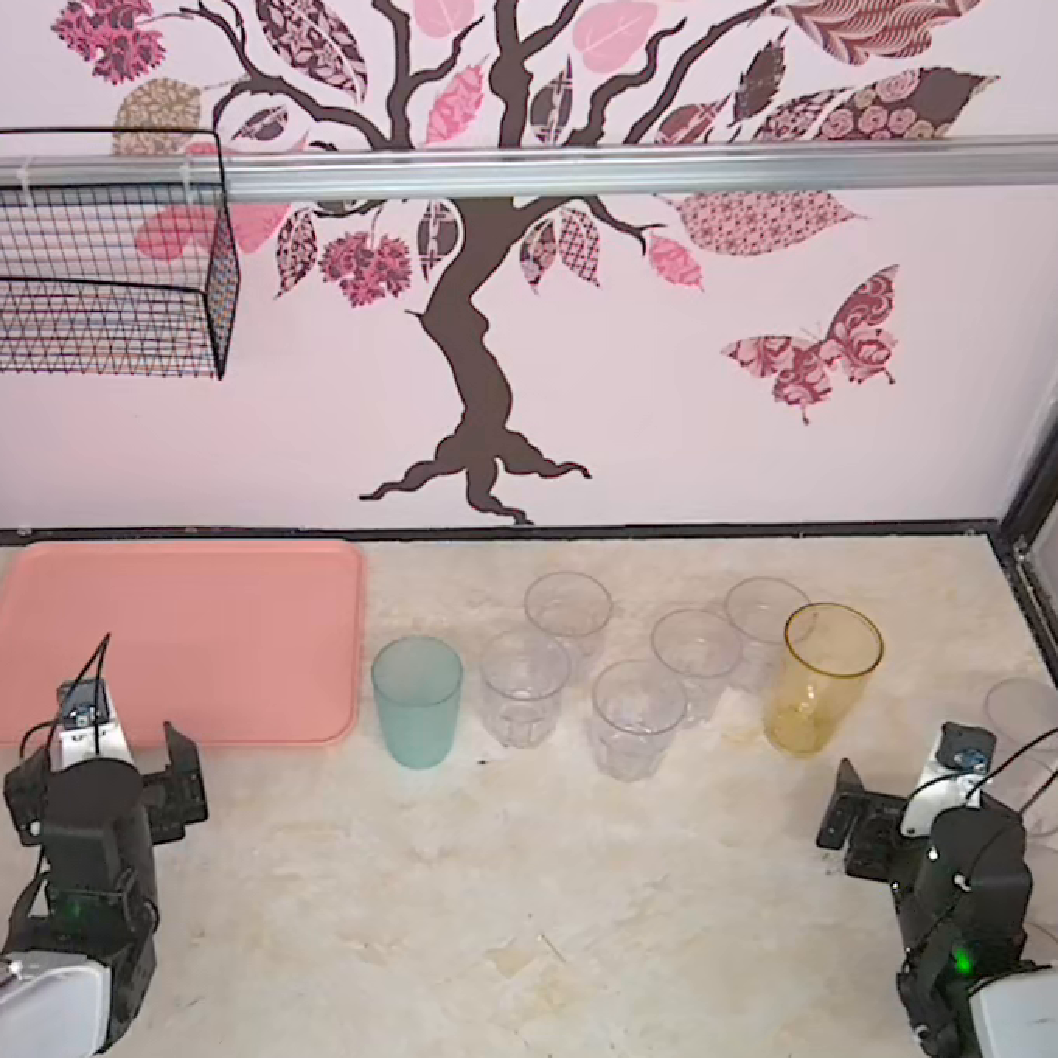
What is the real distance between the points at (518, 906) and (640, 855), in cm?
12.2
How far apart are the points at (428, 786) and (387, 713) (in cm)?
8.1
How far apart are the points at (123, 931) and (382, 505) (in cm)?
64.6
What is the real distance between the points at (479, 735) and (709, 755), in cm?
21.8
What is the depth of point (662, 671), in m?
1.013
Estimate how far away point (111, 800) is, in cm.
69.4
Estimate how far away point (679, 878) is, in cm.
97.8
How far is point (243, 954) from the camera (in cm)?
93.2
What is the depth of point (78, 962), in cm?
64.7
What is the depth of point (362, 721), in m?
1.070
